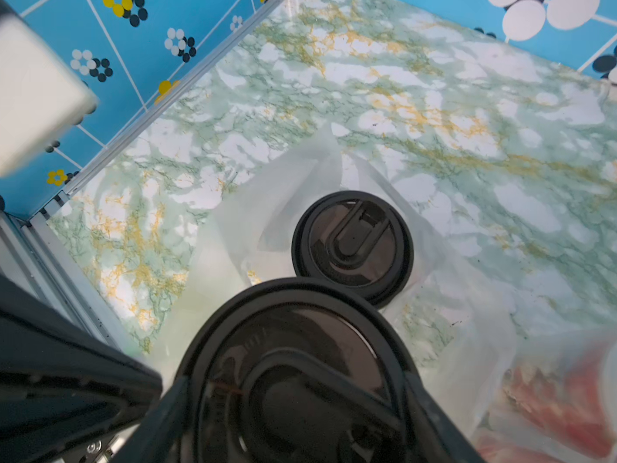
| lens-to-spot at <284, 20> distance | 573 mm |
| range to the spot at <508, 110> | 472 mm |
| depth order the spot at <159, 178> vs the spot at <266, 385> - farther | the spot at <159, 178> |
| distance camera to the spot at <28, 249> | 409 mm |
| which nearer the spot at <183, 380> or the spot at <100, 415> | the spot at <183, 380> |
| direct distance the spot at <284, 20>–the spot at <100, 415> | 656 mm |
| the spot at <266, 385> to the spot at <508, 110> dist | 540 mm |
